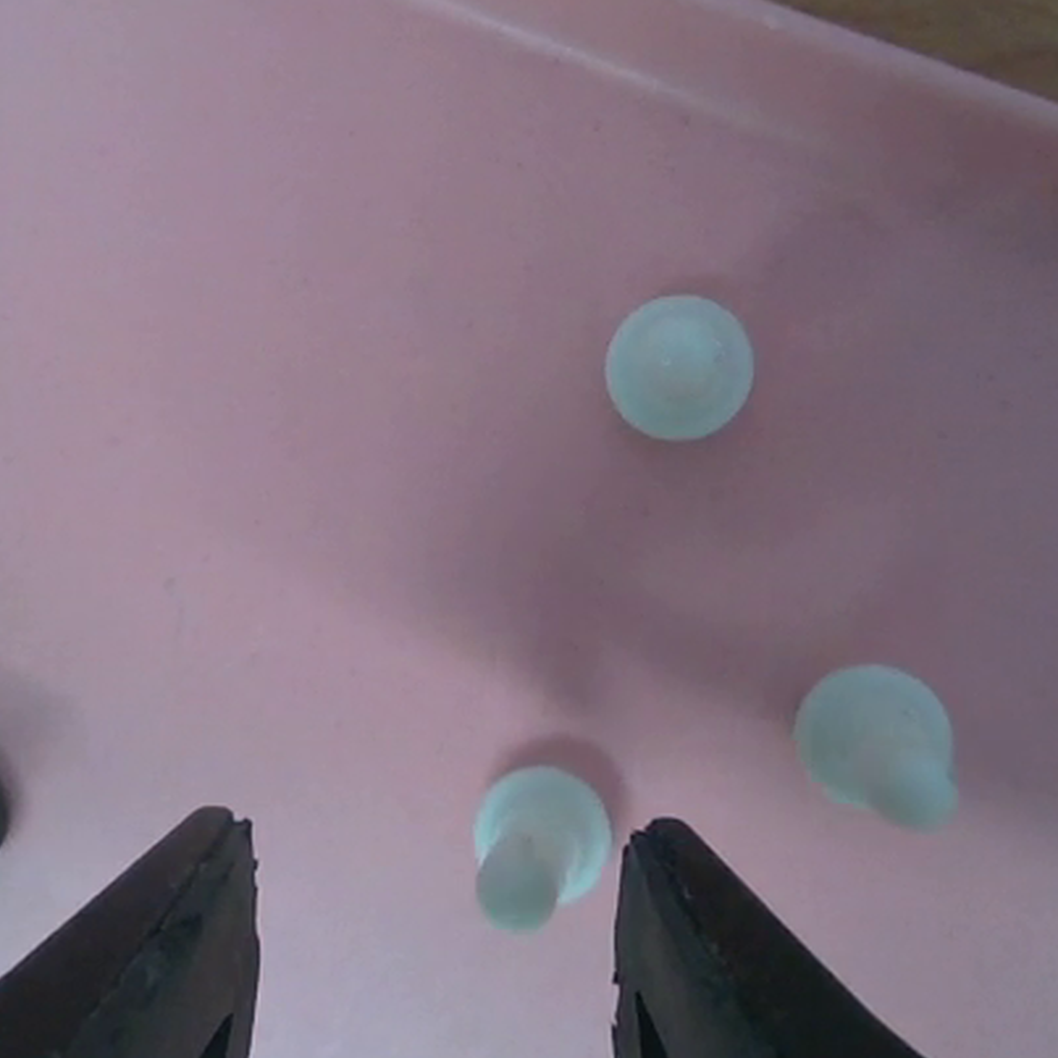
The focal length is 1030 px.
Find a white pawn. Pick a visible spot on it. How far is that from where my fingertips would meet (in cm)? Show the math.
Where the fingertips would meet: at (445, 872), depth ≈ 9.5 cm
White pawn: at (872, 731), depth ≈ 10.5 cm
Forward = object depth − fingertip depth = 10.5 − 9.5 = 1.0 cm
Right of the fingertips ≈ 4.4 cm
Down from the fingertips ≈ -1.1 cm
Total distance = √(forward² + right² + down²) = √(1.0² + 4.4² + (-1.1)²) = 4.6 cm
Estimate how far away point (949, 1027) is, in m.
0.113
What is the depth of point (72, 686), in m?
0.135
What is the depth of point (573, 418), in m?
0.119
